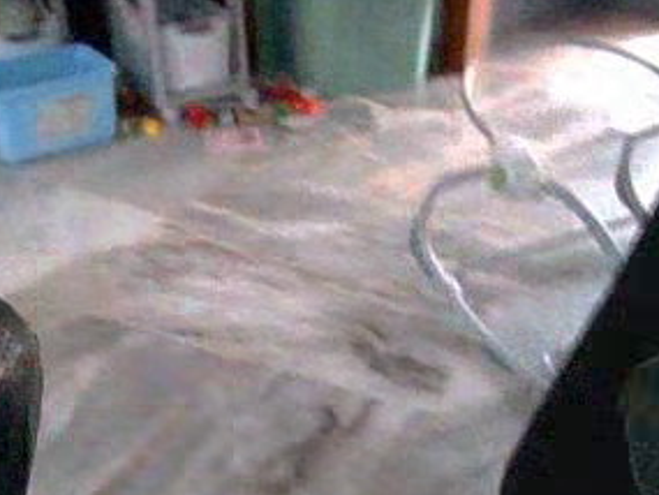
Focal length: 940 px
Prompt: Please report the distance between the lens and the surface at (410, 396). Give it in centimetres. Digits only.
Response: 129.5

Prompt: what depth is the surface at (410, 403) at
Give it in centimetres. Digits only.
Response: 128.0

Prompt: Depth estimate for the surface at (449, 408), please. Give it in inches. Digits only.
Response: 50.0

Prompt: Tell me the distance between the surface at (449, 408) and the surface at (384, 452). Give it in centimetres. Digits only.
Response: 12.6

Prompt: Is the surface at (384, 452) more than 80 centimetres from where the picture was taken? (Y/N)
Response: Y

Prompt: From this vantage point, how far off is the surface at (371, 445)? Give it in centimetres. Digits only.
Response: 120.8

